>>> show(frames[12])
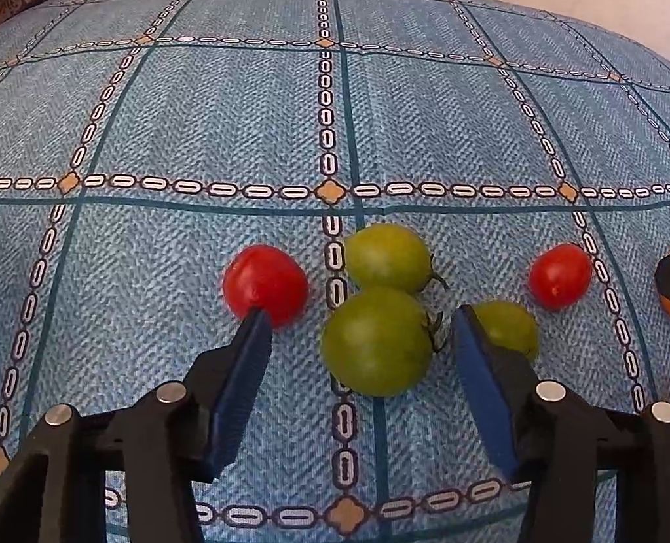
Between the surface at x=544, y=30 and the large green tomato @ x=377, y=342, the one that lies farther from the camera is the surface at x=544, y=30.
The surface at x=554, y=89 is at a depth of 9 in.
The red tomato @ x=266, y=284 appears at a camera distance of 5 in.
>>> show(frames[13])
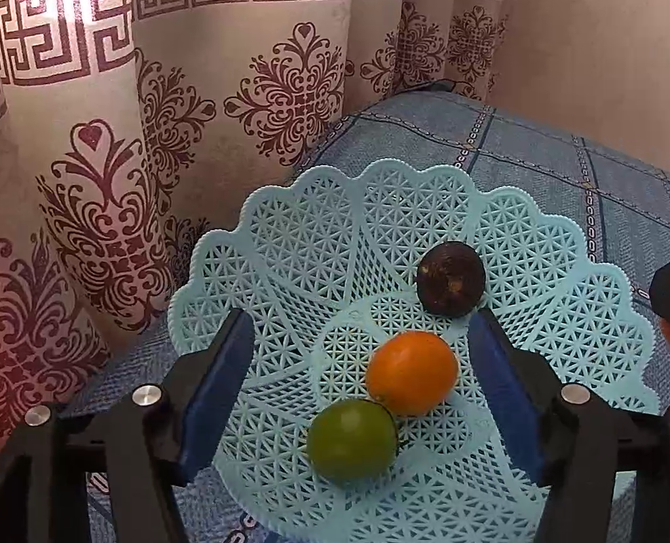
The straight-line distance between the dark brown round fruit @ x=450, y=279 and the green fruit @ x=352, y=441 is 4 in.
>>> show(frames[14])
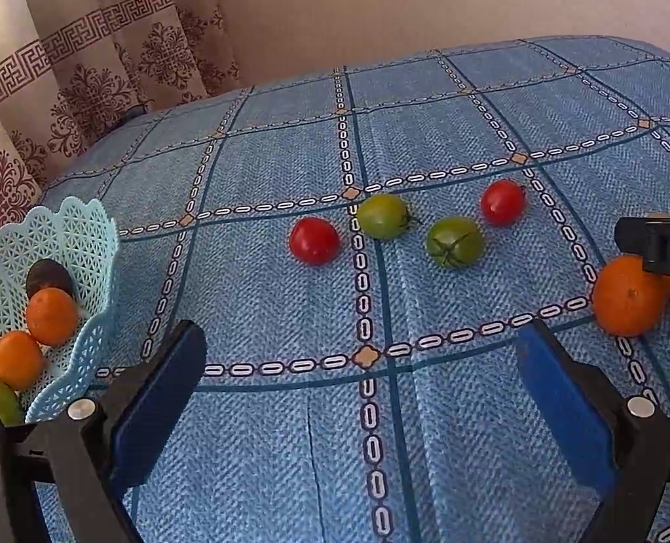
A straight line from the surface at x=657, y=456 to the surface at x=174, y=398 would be 4 in long.
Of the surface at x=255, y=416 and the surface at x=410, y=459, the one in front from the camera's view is the surface at x=410, y=459.
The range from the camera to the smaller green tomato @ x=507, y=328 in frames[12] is 5 in.
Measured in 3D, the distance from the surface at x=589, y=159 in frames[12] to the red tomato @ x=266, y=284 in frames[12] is 8 in.
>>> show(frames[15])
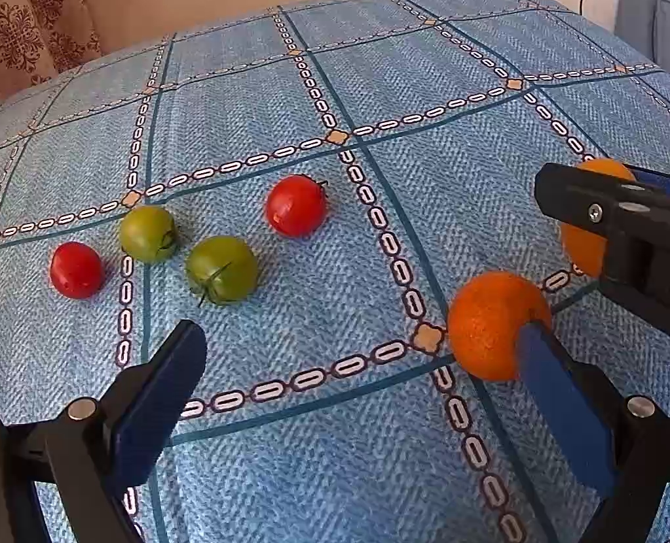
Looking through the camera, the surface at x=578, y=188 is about 4 in away.
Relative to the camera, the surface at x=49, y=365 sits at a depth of 6 in.
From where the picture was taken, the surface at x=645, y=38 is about 35 in away.
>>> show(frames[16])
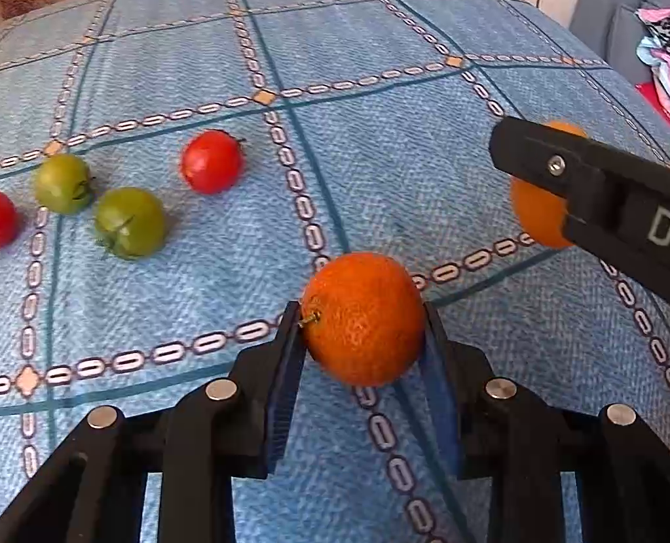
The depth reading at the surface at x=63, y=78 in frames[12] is 8 in.
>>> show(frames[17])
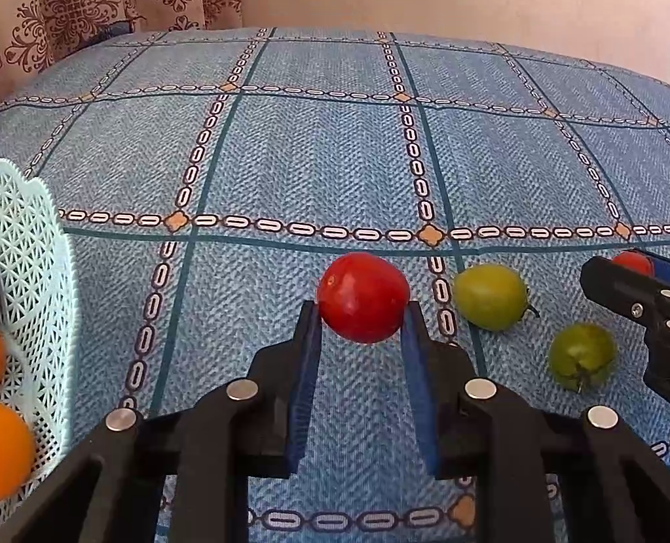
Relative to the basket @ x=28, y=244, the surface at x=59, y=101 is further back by 5 in.
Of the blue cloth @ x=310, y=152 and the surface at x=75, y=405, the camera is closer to the surface at x=75, y=405.
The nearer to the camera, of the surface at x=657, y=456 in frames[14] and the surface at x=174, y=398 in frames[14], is the surface at x=657, y=456 in frames[14].
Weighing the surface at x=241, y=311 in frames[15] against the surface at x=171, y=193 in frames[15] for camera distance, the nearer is the surface at x=241, y=311 in frames[15].
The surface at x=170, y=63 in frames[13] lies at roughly 11 in from the camera.
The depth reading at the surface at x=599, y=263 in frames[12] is 7 in.
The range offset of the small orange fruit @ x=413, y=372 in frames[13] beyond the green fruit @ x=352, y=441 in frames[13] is 1 in.
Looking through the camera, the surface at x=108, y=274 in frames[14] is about 7 in away.
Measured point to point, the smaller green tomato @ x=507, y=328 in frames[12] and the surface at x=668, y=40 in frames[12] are 55 in apart.
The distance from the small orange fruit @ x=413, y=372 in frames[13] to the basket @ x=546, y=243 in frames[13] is 5 in.
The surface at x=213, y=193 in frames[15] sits 8 in from the camera.
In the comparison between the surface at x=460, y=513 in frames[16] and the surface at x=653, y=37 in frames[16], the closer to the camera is the surface at x=460, y=513 in frames[16].
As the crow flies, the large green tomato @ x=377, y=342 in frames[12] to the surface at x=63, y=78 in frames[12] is 10 in.
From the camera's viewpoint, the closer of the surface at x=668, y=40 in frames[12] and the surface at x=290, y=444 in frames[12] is the surface at x=290, y=444 in frames[12].
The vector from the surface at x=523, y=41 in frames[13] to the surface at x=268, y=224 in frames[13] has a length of 41 in.
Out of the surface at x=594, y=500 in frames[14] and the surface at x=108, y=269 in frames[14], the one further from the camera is the surface at x=108, y=269 in frames[14].
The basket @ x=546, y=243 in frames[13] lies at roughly 9 in from the camera.
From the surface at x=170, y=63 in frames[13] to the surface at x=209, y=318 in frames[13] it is 9 in.
